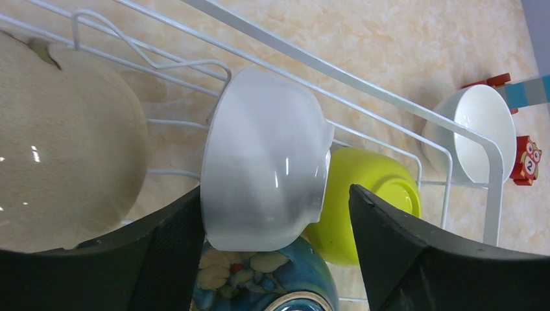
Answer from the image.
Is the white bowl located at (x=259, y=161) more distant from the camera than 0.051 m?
Yes.
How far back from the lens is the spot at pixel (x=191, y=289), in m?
Roughly 0.118 m from the viewpoint.
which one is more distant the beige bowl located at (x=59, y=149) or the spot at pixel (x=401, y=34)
The more distant is the spot at pixel (x=401, y=34).
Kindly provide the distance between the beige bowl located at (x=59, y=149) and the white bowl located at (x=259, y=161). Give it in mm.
About 77 mm apart.
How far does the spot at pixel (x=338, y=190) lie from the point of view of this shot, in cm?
21.9 cm, roughly.
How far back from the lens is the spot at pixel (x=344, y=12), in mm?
Estimated at 315 mm.
